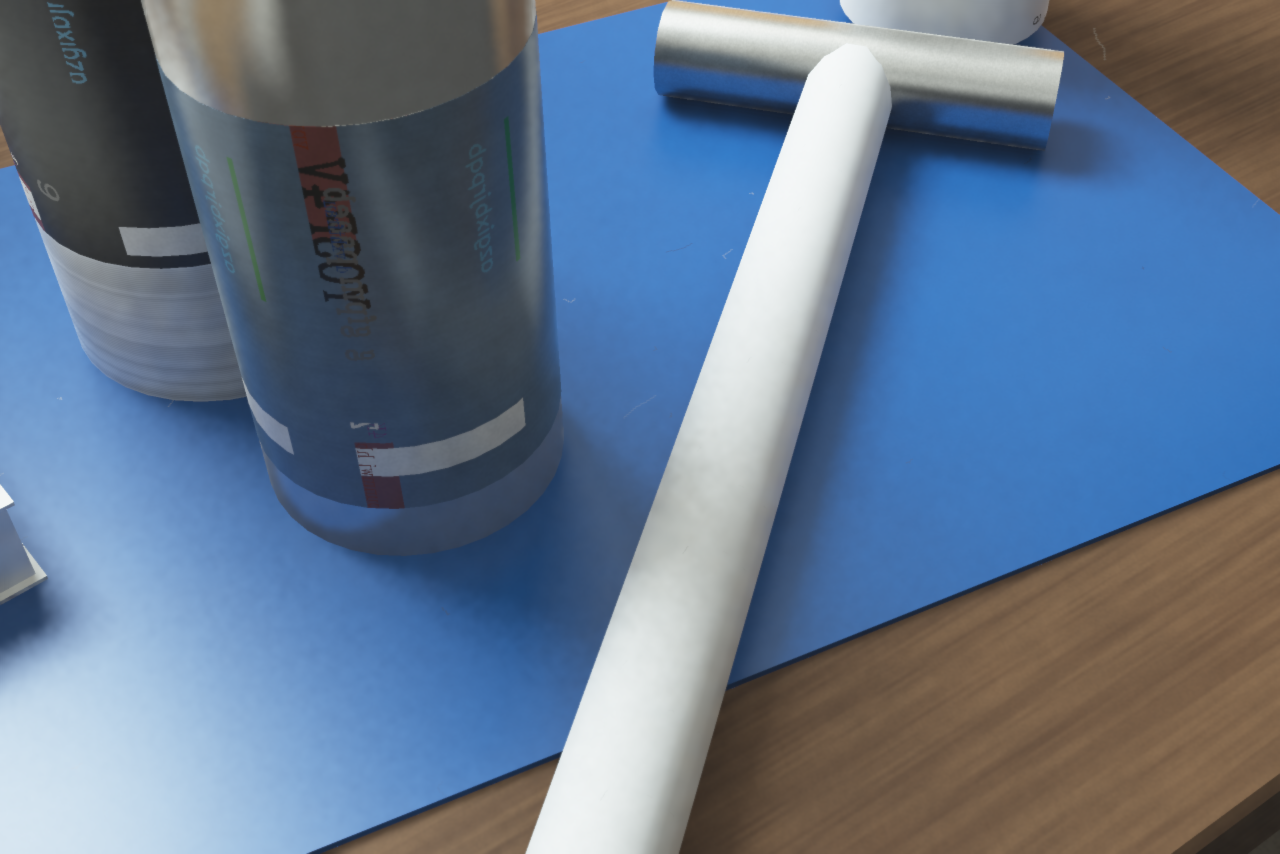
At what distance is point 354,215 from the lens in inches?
10.20

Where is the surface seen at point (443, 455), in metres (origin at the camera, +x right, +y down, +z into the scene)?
(-0.039, 0.006, 0.304)

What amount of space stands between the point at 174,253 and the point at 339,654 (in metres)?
0.094

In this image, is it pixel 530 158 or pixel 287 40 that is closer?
pixel 287 40

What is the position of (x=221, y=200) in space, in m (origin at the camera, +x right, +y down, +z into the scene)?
(-0.073, -0.040, 0.266)

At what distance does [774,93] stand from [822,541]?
0.504 feet

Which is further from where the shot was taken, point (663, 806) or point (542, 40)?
point (542, 40)

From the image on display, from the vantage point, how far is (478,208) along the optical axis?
0.269 m

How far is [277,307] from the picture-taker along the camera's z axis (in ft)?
0.912

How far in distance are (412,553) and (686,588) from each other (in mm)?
69

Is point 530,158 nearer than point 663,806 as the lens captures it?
No

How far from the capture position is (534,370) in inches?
12.17

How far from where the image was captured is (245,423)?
351 mm

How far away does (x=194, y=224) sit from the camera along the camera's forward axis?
1.053 feet

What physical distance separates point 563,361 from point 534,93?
0.334 ft

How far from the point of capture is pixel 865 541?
12.76 inches

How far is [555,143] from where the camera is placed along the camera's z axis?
1.406 ft
